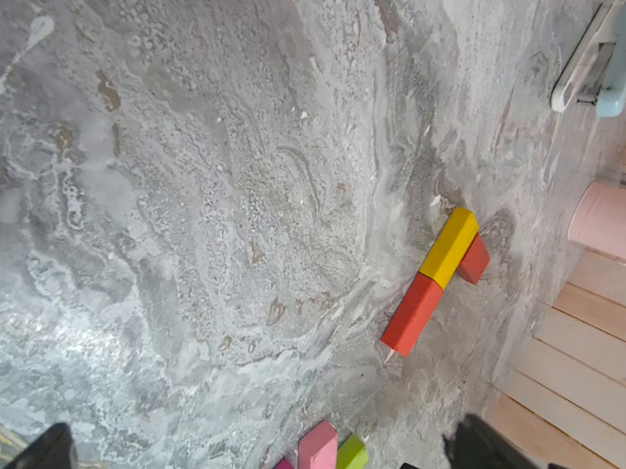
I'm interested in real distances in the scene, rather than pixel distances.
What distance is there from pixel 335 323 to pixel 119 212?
0.170 metres

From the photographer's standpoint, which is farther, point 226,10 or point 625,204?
point 625,204

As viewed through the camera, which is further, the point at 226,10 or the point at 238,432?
the point at 238,432

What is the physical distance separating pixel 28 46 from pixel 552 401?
0.905 metres

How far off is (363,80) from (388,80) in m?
0.020

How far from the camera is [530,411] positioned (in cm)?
77.9

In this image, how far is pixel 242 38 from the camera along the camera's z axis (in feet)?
0.464

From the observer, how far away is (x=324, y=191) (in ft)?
0.680

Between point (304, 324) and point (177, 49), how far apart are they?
164mm

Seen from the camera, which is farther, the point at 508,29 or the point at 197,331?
the point at 508,29

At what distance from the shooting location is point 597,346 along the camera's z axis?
77.2cm

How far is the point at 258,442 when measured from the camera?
252 millimetres

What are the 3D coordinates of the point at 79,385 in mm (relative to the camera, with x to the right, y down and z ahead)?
(-94, 57, 145)

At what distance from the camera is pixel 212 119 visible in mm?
145

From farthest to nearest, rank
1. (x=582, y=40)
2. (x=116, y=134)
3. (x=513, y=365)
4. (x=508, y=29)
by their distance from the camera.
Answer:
(x=513, y=365)
(x=582, y=40)
(x=508, y=29)
(x=116, y=134)

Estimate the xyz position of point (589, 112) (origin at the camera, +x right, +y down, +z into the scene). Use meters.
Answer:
(0.319, -0.136, 0.492)

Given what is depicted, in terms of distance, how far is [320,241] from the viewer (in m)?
0.221

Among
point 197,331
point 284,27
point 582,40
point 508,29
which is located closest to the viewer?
point 284,27

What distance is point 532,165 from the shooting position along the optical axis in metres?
0.418

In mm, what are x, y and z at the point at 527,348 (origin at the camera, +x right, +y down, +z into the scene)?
(384, 193, 770)

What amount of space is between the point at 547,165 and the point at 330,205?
345 mm

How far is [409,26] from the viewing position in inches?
8.13

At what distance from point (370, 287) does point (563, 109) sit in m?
0.269
